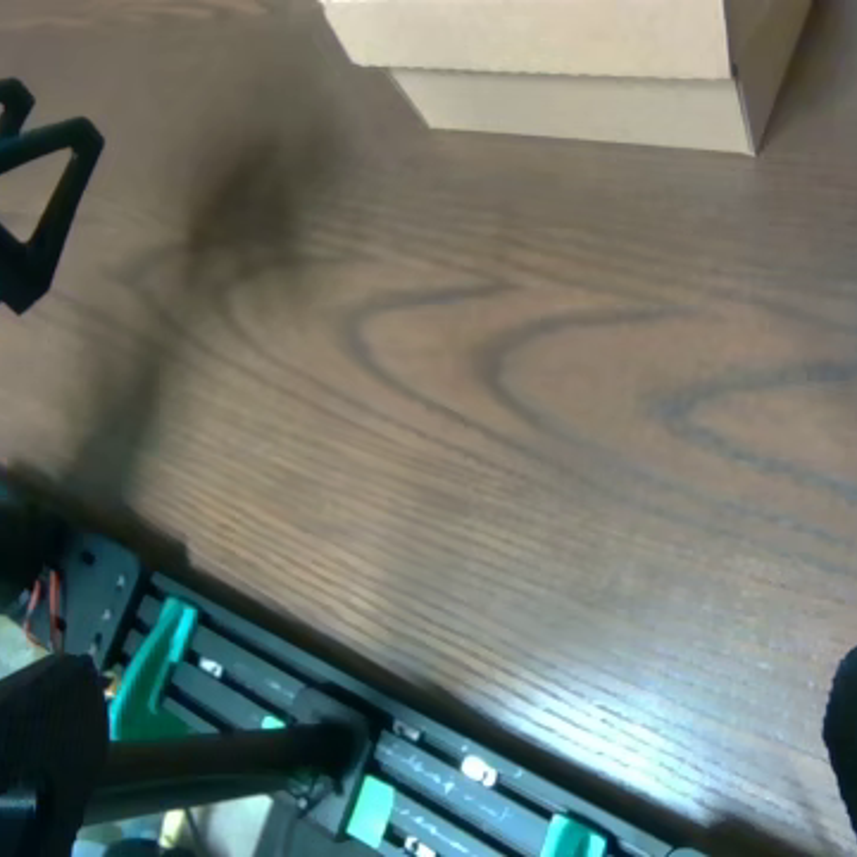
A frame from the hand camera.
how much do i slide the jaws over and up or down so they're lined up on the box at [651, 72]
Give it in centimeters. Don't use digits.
eight centimetres right and seven centimetres up

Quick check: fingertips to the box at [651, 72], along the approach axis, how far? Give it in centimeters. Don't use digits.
twenty-eight centimetres

